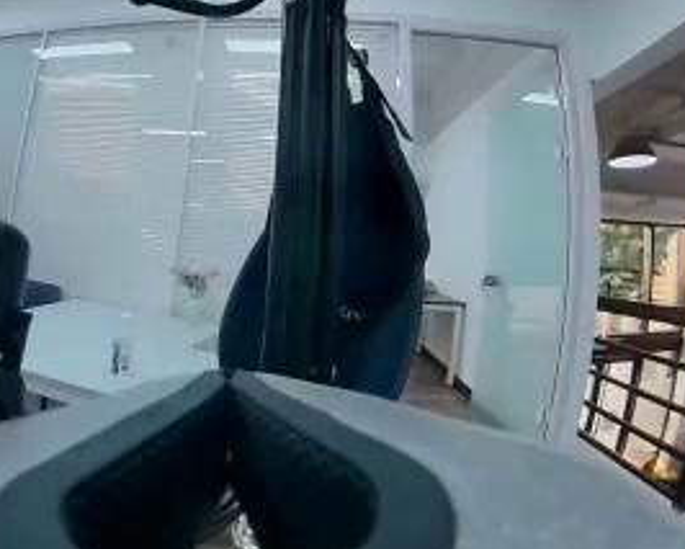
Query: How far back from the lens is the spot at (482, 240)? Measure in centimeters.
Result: 273.4 cm
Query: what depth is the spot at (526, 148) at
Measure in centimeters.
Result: 230.9 cm
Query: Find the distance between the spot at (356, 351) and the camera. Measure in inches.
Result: 10.9 in
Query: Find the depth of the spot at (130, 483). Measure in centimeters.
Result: 6.9 cm
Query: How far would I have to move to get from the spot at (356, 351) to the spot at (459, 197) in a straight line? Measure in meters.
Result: 2.563 m
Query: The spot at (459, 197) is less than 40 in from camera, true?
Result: no
